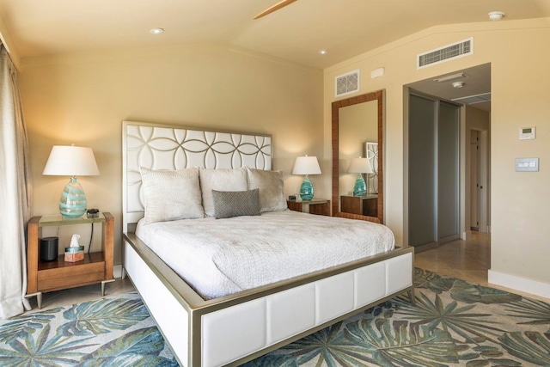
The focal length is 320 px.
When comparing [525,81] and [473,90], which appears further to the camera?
[473,90]

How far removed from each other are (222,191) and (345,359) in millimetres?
2088

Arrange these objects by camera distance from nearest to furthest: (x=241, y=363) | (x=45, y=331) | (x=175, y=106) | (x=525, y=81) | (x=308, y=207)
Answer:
(x=241, y=363)
(x=45, y=331)
(x=525, y=81)
(x=175, y=106)
(x=308, y=207)

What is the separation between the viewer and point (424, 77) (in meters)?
4.01

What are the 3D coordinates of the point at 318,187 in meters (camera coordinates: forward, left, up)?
(5.35, -0.73, -0.07)

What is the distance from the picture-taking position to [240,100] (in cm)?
446

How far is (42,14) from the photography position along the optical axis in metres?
2.39

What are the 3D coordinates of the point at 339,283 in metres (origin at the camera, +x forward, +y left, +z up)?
(2.25, -0.46, -0.71)

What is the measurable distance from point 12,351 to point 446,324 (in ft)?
10.2

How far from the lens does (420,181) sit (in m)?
4.87

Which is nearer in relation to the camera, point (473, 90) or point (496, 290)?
point (496, 290)

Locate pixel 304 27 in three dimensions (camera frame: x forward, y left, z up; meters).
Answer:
(3.79, -0.35, 1.86)

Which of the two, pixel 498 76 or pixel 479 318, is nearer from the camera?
pixel 479 318

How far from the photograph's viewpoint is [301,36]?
159 inches

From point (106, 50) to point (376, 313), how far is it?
12.4 ft

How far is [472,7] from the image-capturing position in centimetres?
312

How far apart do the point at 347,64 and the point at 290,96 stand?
103cm

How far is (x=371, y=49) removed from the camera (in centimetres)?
453

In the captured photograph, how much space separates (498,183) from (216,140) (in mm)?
3285

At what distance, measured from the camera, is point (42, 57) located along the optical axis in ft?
10.4

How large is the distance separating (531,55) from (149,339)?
14.0ft

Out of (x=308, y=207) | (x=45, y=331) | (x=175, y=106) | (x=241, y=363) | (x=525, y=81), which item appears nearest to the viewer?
(x=241, y=363)

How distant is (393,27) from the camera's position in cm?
381
